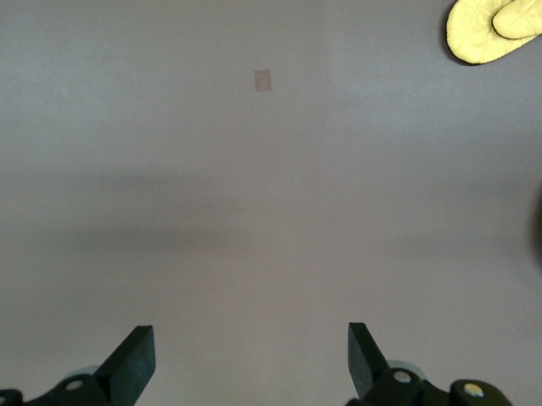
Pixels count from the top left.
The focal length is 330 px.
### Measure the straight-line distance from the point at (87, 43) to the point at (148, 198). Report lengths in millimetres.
239 mm

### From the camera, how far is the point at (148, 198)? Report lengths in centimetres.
52.4 cm

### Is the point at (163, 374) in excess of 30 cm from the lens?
yep

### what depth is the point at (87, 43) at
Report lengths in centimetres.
47.0 cm

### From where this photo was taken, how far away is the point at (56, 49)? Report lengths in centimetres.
47.1 cm

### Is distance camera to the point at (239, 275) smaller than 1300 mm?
yep

